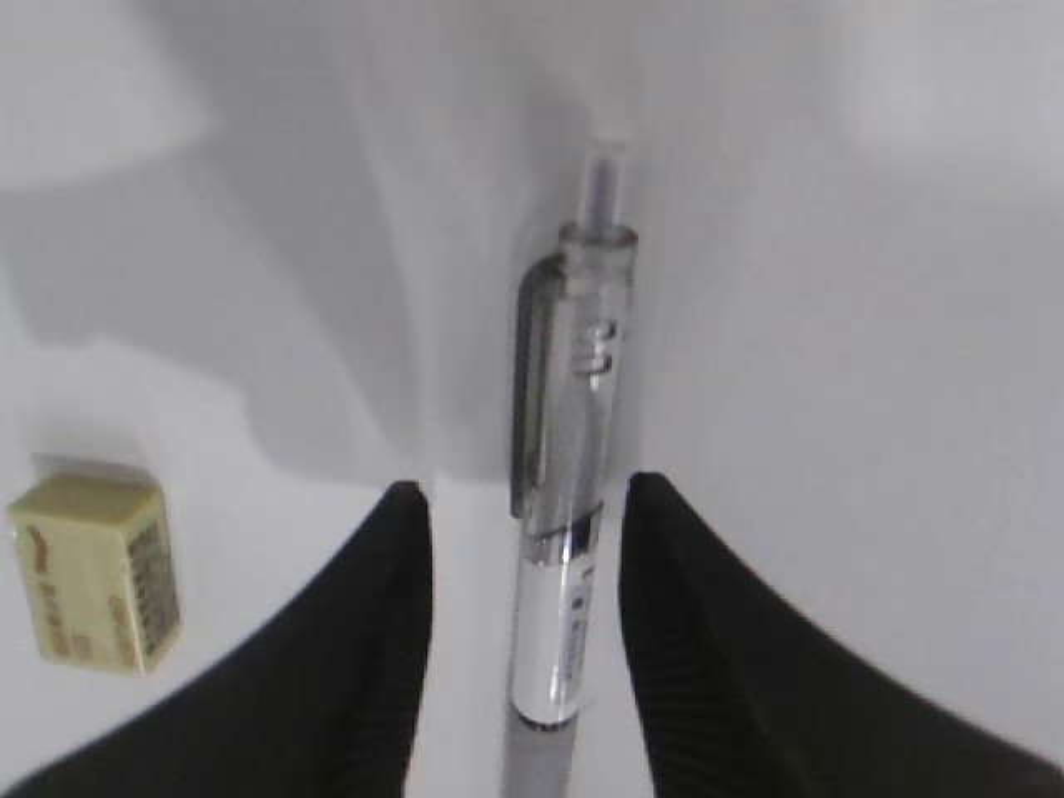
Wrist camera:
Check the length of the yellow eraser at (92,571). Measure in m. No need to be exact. 0.03
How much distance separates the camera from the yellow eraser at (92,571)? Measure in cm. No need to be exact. 14
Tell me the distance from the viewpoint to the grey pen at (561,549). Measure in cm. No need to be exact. 13
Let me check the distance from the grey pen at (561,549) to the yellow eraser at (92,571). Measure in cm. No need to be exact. 8
